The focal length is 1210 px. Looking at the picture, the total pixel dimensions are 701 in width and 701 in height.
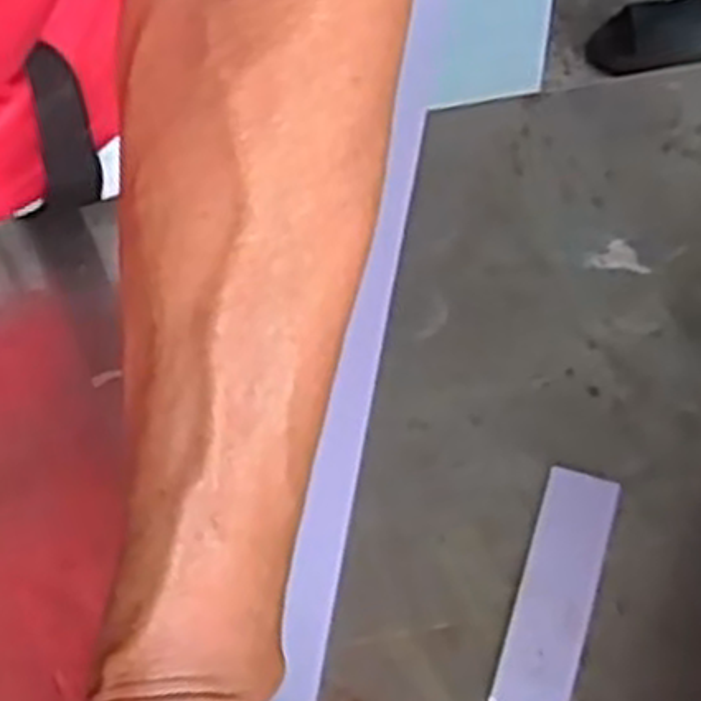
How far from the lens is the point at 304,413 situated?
1.153 feet

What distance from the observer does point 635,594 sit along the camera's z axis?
17.08 inches

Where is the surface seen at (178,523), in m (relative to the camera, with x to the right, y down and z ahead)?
(-0.048, 0.049, 0.337)

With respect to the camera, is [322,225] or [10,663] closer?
[322,225]

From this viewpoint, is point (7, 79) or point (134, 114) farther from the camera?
point (7, 79)

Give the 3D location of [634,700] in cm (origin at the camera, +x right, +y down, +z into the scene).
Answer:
(9.9, 12.1, 40.8)

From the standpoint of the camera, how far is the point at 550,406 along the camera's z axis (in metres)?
0.491

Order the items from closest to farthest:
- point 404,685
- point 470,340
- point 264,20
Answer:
point 264,20, point 404,685, point 470,340

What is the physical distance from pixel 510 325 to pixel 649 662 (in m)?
0.158

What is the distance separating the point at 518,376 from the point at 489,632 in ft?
0.399

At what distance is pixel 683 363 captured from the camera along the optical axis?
0.500 metres

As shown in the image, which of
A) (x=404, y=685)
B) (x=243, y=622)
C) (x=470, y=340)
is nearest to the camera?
(x=243, y=622)

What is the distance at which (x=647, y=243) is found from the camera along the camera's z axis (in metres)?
0.546

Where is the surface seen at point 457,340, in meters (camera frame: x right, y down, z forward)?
(0.045, -0.003, 0.508)

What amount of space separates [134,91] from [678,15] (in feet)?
5.204

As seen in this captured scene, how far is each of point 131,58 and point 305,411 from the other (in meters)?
0.107

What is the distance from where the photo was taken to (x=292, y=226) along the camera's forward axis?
33.1 cm

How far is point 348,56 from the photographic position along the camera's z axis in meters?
0.321

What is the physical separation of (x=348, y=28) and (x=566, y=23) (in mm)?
1600

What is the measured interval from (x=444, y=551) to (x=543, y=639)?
49 millimetres

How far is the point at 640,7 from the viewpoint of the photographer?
1774mm

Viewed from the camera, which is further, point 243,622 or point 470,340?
point 470,340

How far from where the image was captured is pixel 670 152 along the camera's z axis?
59.0cm
